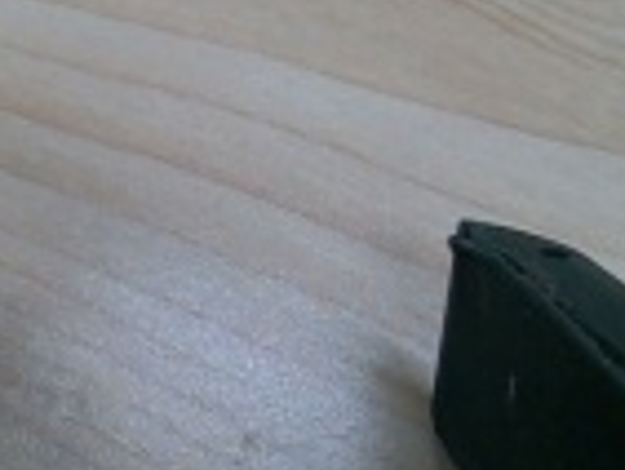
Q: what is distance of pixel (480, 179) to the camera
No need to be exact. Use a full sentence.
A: From the lens, pixel (480, 179) is about 13 centimetres away.
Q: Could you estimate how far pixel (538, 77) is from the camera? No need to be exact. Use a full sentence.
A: Along the camera's viewing axis, pixel (538, 77) is 14 centimetres out.
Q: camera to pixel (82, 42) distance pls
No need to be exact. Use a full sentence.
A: In camera coordinates, pixel (82, 42) has a depth of 13 centimetres.
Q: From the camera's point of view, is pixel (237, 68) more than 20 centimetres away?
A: No
